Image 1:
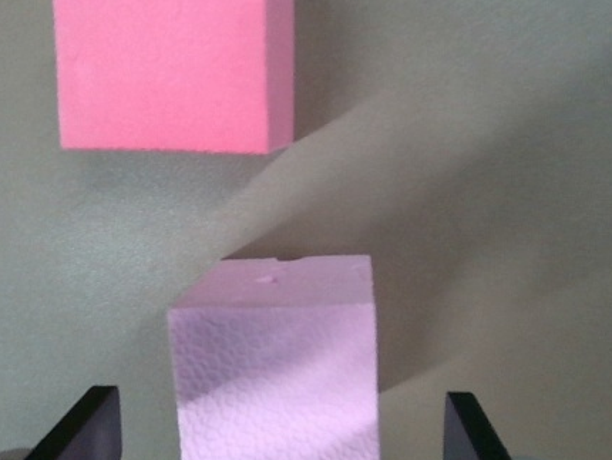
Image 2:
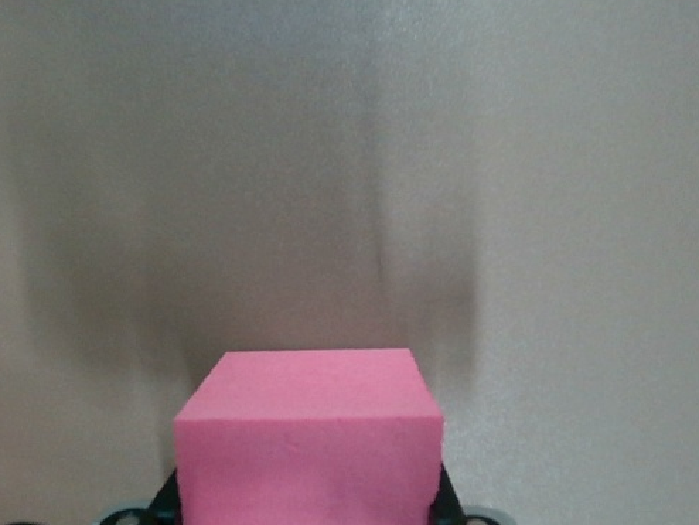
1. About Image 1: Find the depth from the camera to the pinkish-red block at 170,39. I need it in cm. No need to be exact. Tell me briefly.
The camera is 15 centimeters from the pinkish-red block at 170,39.
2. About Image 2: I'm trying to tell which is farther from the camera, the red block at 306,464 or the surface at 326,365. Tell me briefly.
The surface at 326,365 is more distant.
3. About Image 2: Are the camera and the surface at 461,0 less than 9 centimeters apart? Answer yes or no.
No.
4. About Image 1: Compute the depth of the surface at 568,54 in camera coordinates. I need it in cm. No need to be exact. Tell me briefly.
That's 20 centimeters.
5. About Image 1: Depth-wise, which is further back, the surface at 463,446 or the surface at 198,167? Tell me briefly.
The surface at 198,167 is deeper.
